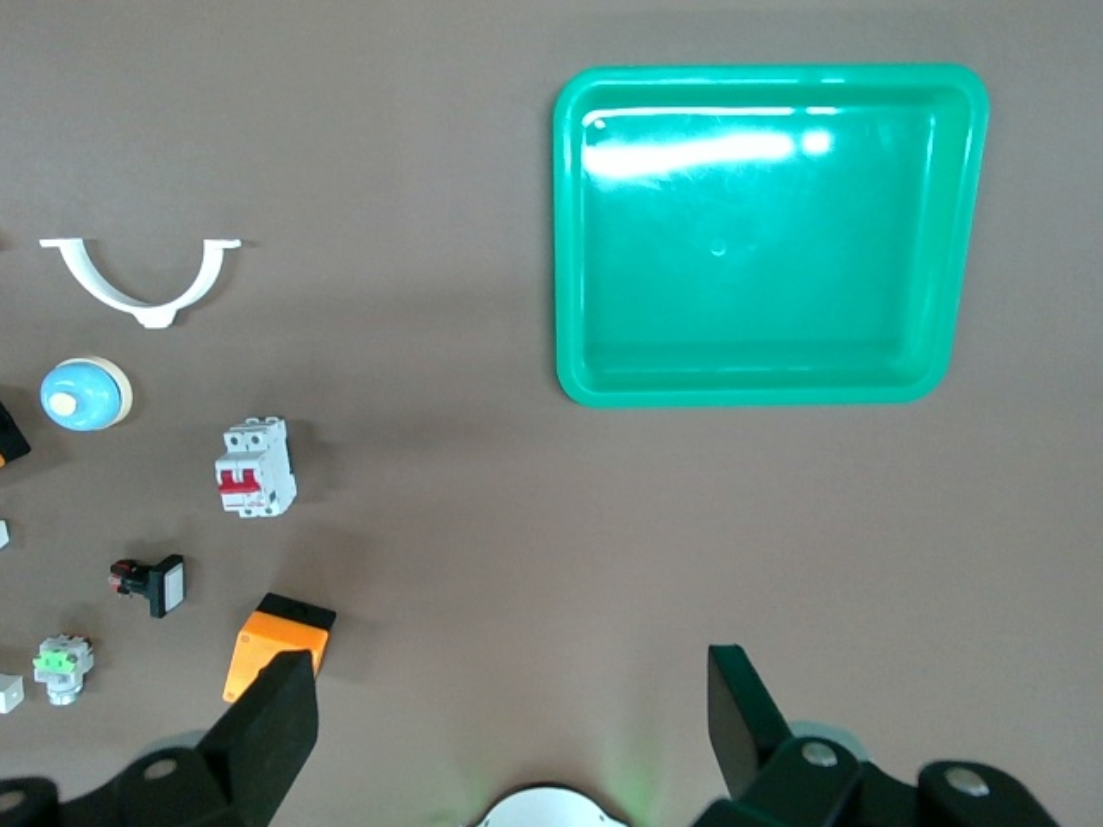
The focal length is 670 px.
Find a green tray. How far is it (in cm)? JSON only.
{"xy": [764, 223], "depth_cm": 55.2}
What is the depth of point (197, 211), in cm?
54.1
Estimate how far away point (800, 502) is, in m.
0.625
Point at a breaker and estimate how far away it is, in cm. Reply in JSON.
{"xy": [254, 474], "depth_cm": 54.0}
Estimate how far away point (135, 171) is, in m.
0.531
